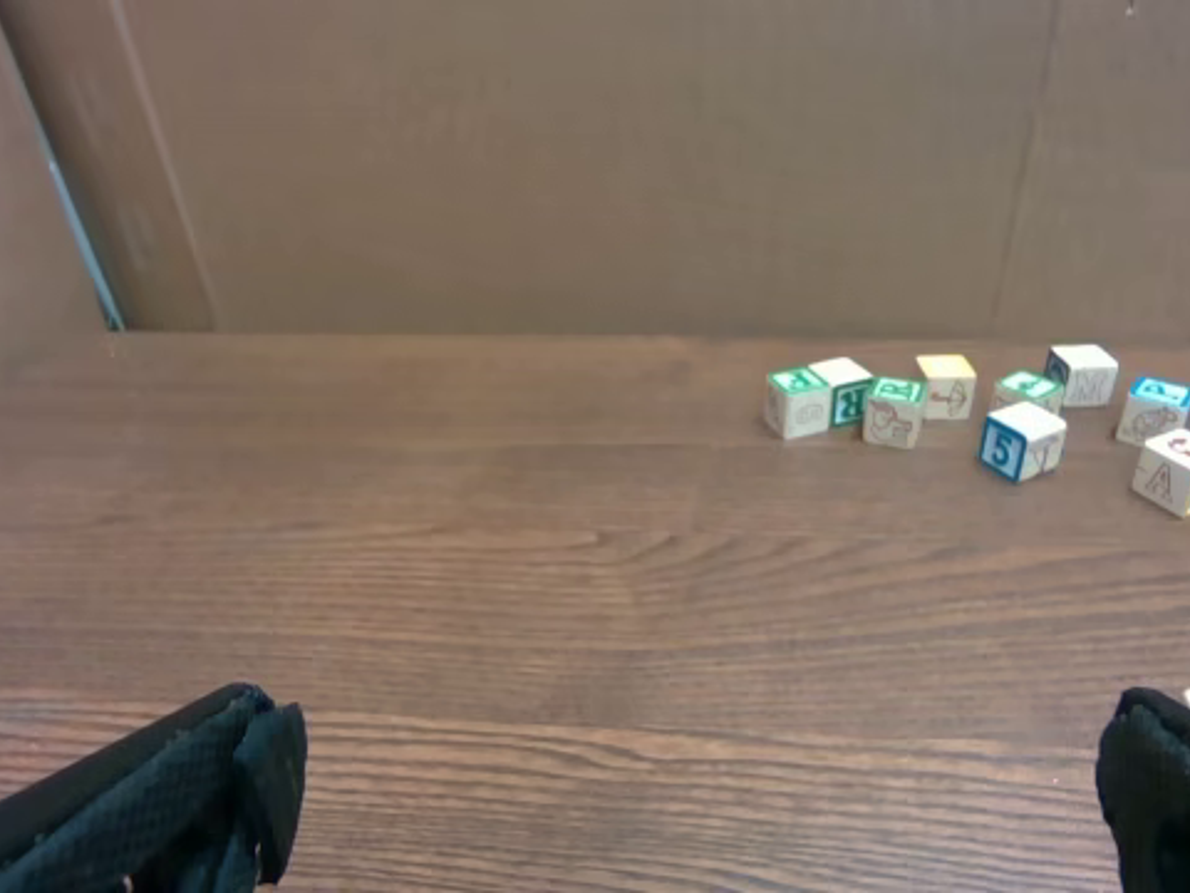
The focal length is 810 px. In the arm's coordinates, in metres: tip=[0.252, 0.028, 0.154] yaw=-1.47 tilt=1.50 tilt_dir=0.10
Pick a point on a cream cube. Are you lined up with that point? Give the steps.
Cream cube: pixel (948, 370)
Where the gripper would land if lowered straight down: below the image
Gap right in the image ≈ 0.163 m
Gap up in the image ≈ 0.372 m
Image right, in the arm's axes = (cos(yaw), sin(yaw)) = (cos(-1.47), sin(-1.47)) = (0.101, -0.995)
Image up, in the arm's axes = (-sin(yaw), cos(yaw)) = (0.995, 0.101)
Move = gap right × image right + gap up × image up = 0.163 × (0.101, -0.995) + 0.372 × (0.995, 0.101) = (0.387, -0.125) m
Goal = tip + move = (0.252, 0.028) + (0.387, -0.125) = (0.639, -0.097) m
Distance to move = √(0.387² + (-0.125)²) = 0.407 m
Lined up (within 0.02 m)? 0.407 ≥ 0.02, so no
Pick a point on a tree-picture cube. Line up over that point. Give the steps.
Tree-picture cube: pixel (893, 413)
Where the gripper would land if lowered straight down: below the image
Gap right in the image ≈ 0.124 m
Gap up in the image ≈ 0.338 m
Image right, in the arm's axes = (cos(yaw), sin(yaw)) = (cos(-1.47), sin(-1.47)) = (0.101, -0.995)
Image up, in the arm's axes = (-sin(yaw), cos(yaw)) = (0.995, 0.101)
Move = gap right × image right + gap up × image up = 0.124 × (0.101, -0.995) + 0.338 × (0.995, 0.101) = (0.349, -0.089) m
Goal = tip + move = (0.252, 0.028) + (0.349, -0.089) = (0.601, -0.061) m
Distance to move = √(0.349² + (-0.089)²) = 0.360 m
Lined up already (within 0.02 m)? 0.360 ≥ 0.02, so no
